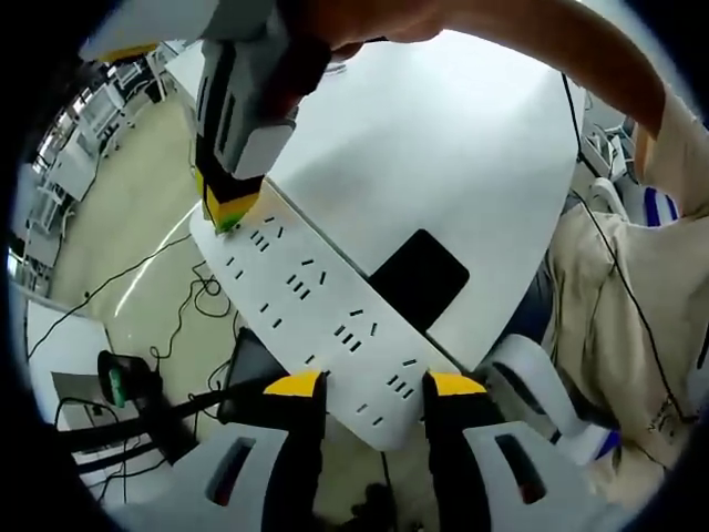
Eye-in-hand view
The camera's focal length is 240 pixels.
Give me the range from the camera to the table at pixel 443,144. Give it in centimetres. approx. 19.0 centimetres
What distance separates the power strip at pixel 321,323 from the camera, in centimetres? approx. 12.9 centimetres
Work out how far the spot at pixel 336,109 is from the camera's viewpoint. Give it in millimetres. approx. 196 millimetres
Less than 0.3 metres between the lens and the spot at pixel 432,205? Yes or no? yes
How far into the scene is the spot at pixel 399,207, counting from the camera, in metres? approx. 0.166 metres
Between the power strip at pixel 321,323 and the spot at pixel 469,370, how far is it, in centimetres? approx. 10.3 centimetres
